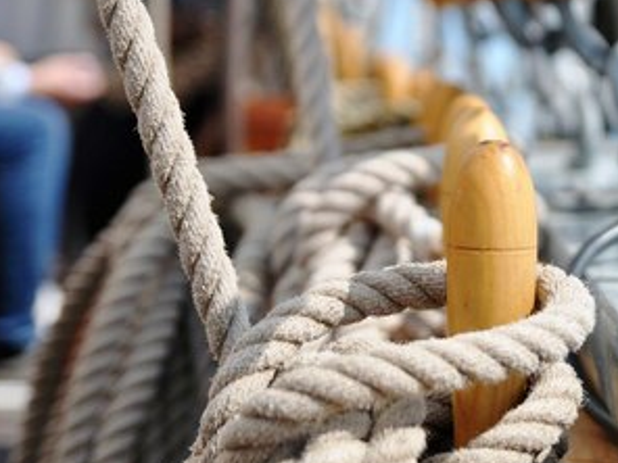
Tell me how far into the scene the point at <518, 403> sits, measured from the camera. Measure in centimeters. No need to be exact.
106
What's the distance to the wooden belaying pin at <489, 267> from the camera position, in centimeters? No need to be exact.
104
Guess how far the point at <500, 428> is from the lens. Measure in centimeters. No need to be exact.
104
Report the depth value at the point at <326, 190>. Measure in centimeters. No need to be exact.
135
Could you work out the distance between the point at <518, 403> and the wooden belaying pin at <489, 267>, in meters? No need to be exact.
0.07
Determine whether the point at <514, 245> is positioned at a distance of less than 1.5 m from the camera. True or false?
True.
